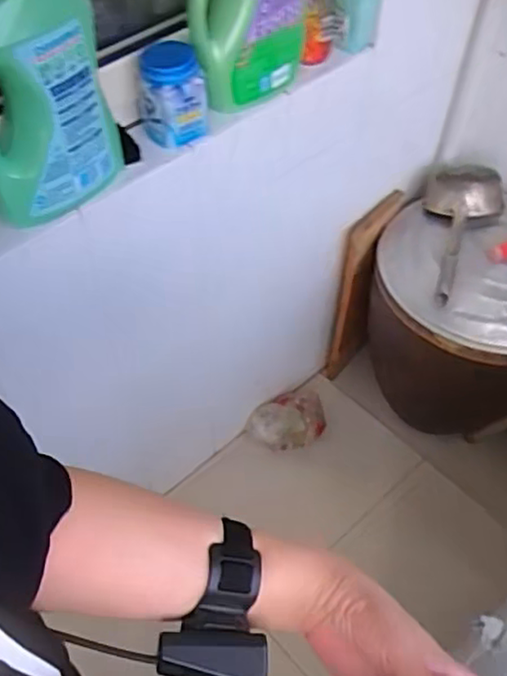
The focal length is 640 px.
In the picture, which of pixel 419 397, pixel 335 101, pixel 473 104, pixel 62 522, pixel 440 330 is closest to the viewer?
pixel 62 522

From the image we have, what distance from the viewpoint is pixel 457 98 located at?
1.470m

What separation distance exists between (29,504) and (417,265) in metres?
1.105

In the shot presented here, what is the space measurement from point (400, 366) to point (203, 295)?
0.543 meters

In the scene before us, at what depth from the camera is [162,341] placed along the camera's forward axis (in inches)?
51.98

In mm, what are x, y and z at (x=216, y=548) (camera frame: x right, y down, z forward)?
(-24, 136, 403)

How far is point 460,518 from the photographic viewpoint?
1531 millimetres

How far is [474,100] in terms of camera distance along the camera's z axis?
1445mm

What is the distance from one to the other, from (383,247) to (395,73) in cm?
37.2

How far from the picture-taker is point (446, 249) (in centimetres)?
131.8

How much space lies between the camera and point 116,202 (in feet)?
3.376

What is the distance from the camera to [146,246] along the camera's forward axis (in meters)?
1.094

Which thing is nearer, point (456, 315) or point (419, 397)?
point (456, 315)

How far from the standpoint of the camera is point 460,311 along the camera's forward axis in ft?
4.103

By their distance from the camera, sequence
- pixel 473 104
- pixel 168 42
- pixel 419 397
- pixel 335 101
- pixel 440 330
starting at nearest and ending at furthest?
pixel 168 42 → pixel 335 101 → pixel 440 330 → pixel 473 104 → pixel 419 397

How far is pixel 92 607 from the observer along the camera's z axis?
0.385 meters

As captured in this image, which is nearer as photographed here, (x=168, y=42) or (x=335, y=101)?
(x=168, y=42)

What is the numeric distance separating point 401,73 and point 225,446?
0.933m

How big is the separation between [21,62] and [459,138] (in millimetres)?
1143

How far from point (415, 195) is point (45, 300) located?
0.861m

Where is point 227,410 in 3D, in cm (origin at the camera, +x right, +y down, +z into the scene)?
(-6.7, 18.4, 160.3)

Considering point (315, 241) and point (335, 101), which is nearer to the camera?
point (335, 101)

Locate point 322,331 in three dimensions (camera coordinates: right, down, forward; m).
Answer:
(0.174, -0.014, 1.657)
